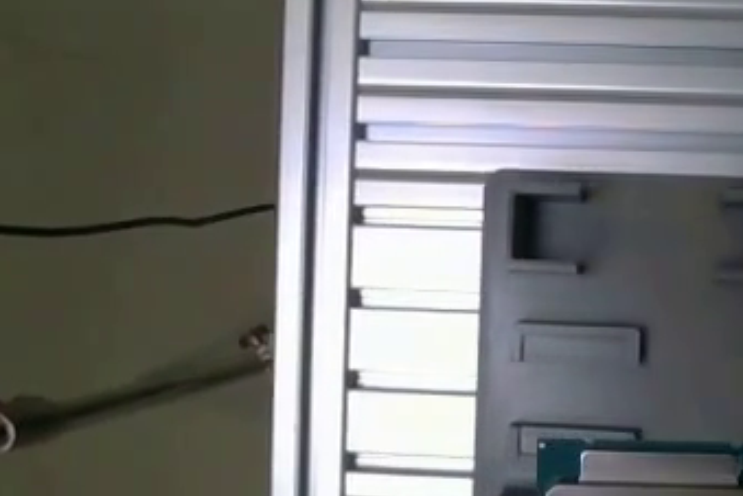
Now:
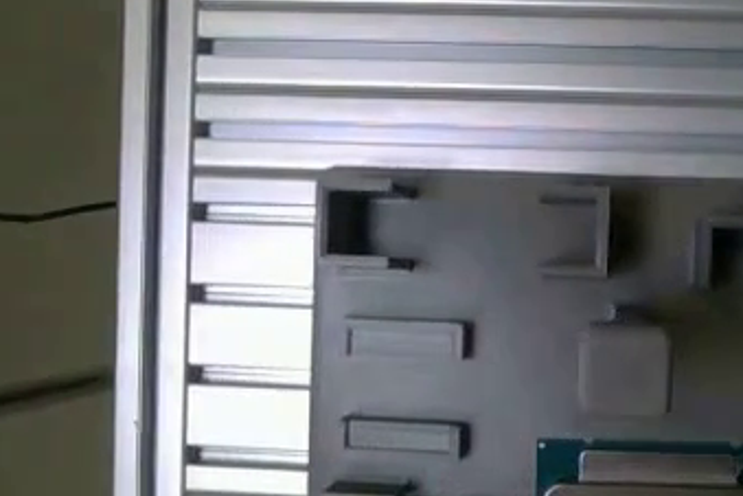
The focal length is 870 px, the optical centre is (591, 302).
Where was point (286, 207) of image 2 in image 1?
[451, 210]
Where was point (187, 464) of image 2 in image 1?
[346, 471]
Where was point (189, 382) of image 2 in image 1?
[348, 389]
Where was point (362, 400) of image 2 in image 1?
[533, 406]
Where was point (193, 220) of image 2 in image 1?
[354, 224]
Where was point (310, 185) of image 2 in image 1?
[476, 188]
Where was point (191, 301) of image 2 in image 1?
[351, 306]
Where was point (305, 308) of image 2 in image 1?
[471, 313]
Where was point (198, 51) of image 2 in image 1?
[359, 53]
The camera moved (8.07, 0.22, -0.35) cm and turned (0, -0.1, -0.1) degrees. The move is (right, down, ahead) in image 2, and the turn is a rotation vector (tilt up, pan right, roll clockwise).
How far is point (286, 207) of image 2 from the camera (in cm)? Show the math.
Match in image 1: (451, 210)
Lens distortion: small
With the camera's turn undone = (451, 210) rotated by (0, 0.1, 0.1) degrees = (453, 210)
Shift in x = 453 − 286 = 167 px
Pixels from centre = 453 − 591 = -138 px
Depth = (focal length × move right − pixels from centre × move ahead) ÷ shift = (870 × 8.07 − (-138) × (-0.35)) ÷ 167 = (7020.9 − 48.3) ÷ 167 = 6972.6 ÷ 167 = 41.8 cm
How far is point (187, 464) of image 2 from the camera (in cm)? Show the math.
Match in image 1: (346, 471)
Lens distortion: small
With the camera's turn undone = (346, 471) rotated by (0, 0.1, 0.1) degrees = (347, 470)
Shift in x = 347 − 187 = 160 px
Pixels from centre = 347 − 591 = -244 px
Depth = (focal length × move right − pixels from centre × move ahead) ÷ shift = (870 × 8.07 − (-244) × (-0.35)) ÷ 160 = (7020.9 − 85.4) ÷ 160 = 6935.5 ÷ 160 = 43.3 cm
